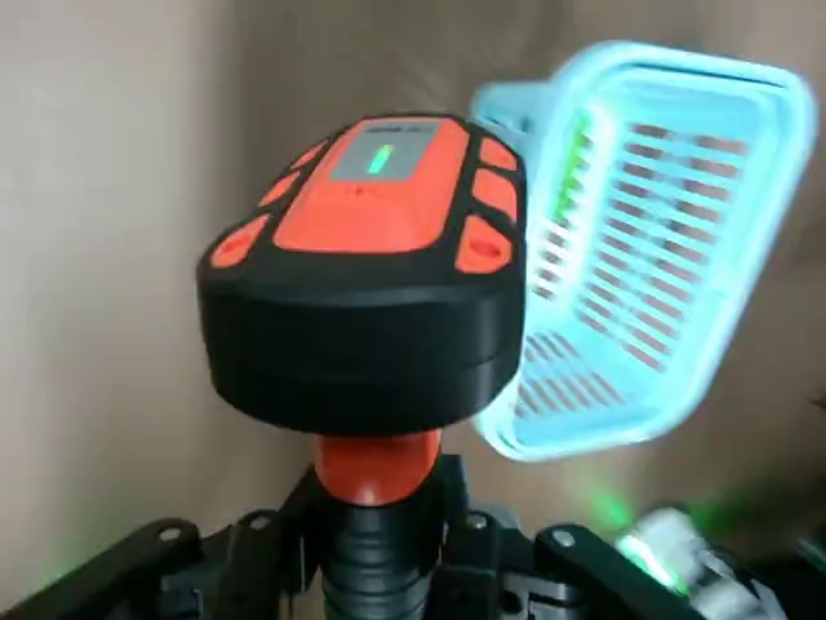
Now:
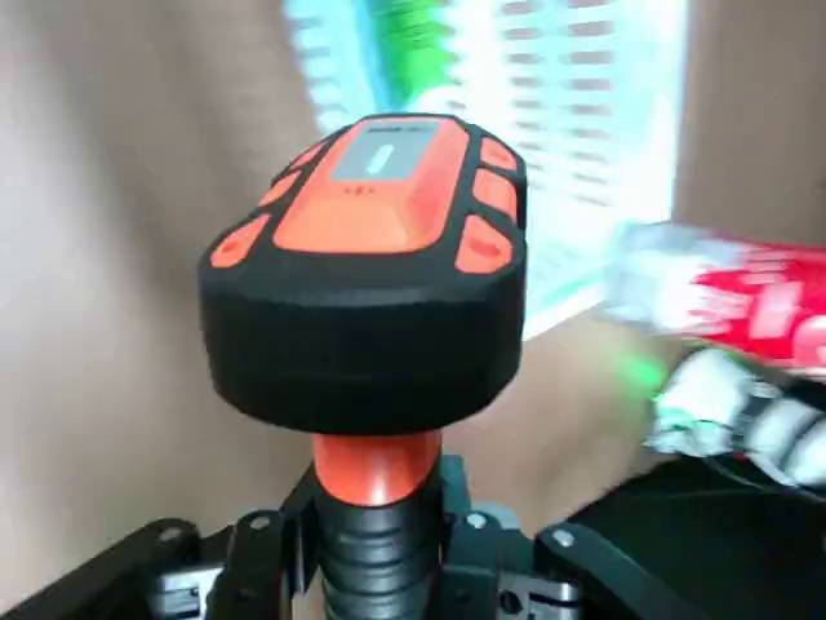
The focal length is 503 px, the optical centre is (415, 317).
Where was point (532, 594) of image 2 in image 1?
on the gripper
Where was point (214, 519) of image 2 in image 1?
[225, 513]
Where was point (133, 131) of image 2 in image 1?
hidden
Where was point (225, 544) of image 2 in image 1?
on the gripper
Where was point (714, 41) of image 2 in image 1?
[777, 262]
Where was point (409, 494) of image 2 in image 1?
moved
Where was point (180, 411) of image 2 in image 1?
hidden
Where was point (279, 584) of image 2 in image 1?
on the gripper
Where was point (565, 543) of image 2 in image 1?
on the gripper
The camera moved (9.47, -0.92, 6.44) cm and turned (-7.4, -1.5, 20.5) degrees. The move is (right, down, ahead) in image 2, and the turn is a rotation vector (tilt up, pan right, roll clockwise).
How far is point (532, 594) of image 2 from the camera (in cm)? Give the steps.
In image 1: it moves with the camera, so can't triangulate
Depth ≈ 9.6 cm
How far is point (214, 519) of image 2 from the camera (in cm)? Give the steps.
In image 1: (225, 513)
Lens distortion: small
Corrected for the turn = (225, 513) rotated by (7.4, 1.5, -20.5) degrees = (313, 489)
Parallax in x = 313 - 214 = 99 px
Pixels from centre = 313 - 415 = -102 px
Depth = (focal length × move right - pixels from centre × move ahead) / parallax = (503 × 9.47 - (-102) × 6.44) / 99 = (4763.41 - (-656.88)) / 99 = 5420.29 / 99 = 54.8 cm
